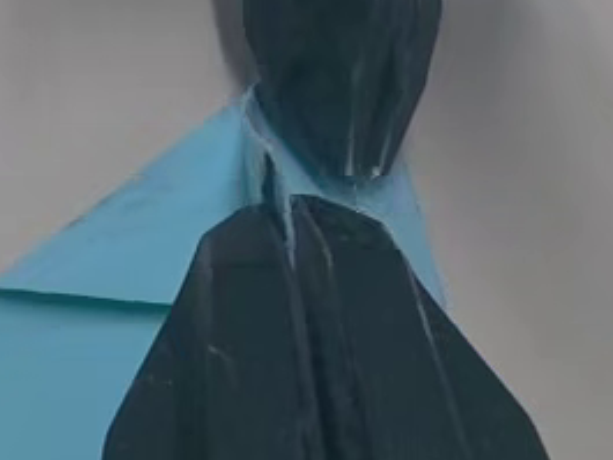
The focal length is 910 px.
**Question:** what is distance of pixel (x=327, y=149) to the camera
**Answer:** About 14.2 centimetres.

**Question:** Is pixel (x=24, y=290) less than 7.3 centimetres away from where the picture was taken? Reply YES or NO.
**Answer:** NO.

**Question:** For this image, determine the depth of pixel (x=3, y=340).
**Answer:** About 12.4 centimetres.

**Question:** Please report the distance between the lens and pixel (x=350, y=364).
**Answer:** About 6.9 centimetres.

